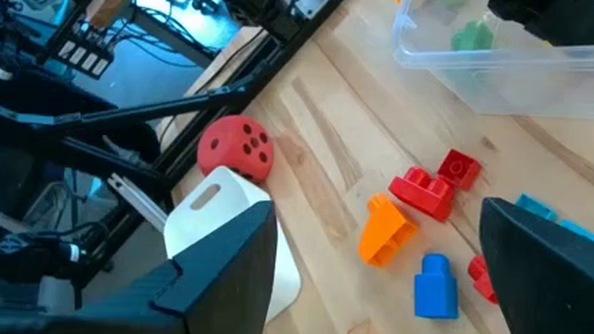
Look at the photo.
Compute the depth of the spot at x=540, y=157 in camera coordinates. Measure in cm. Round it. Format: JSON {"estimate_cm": 41}
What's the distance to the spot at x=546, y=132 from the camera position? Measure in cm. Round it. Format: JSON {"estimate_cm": 41}
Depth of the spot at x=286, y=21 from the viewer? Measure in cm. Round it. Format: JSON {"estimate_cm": 69}
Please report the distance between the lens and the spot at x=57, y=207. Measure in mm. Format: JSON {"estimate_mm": 2371}
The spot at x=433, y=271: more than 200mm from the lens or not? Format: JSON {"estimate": true}
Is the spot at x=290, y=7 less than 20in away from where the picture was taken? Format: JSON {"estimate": false}
